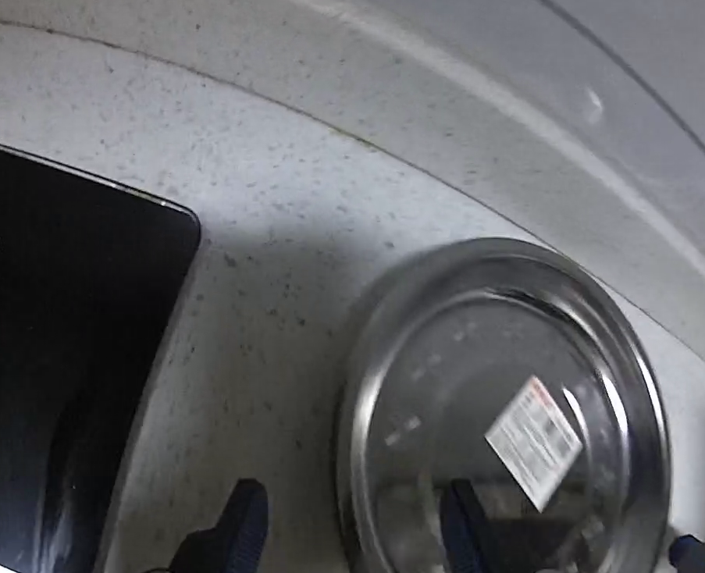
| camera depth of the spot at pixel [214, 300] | 142 mm |
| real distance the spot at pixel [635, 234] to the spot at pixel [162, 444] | 196 mm |
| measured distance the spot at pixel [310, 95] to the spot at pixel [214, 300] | 84 mm |
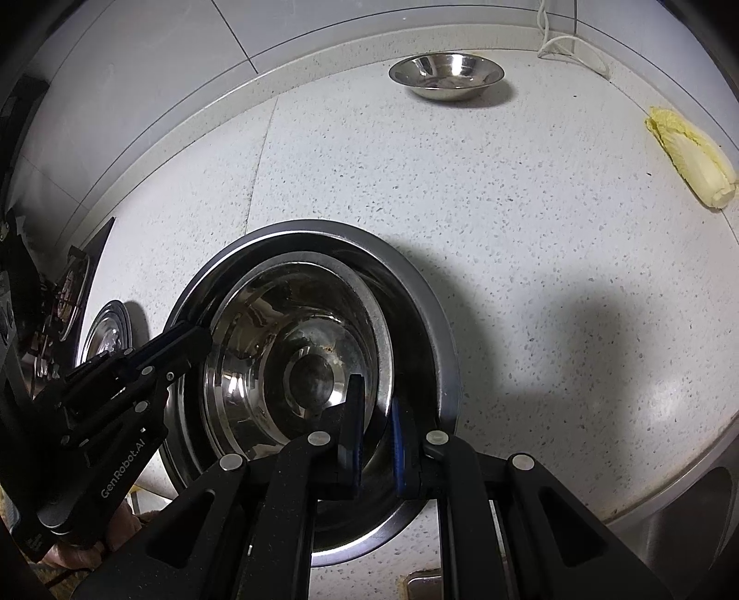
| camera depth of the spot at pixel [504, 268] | 160 mm |
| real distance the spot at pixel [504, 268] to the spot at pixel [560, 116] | 220 mm |
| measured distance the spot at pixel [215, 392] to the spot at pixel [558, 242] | 240 mm |
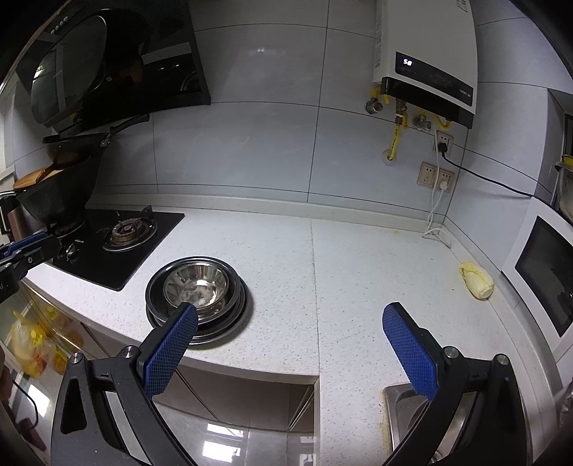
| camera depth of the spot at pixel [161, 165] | 685 mm |
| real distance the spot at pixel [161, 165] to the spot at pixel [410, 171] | 897 mm |
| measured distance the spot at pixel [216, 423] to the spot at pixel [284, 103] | 1296 mm |
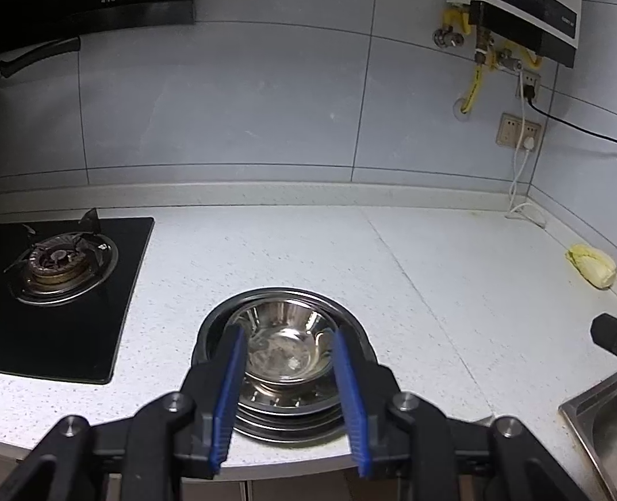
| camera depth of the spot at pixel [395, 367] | 400 mm |
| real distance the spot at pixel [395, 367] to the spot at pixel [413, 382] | 29 mm |
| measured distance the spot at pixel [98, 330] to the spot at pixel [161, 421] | 397 mm |
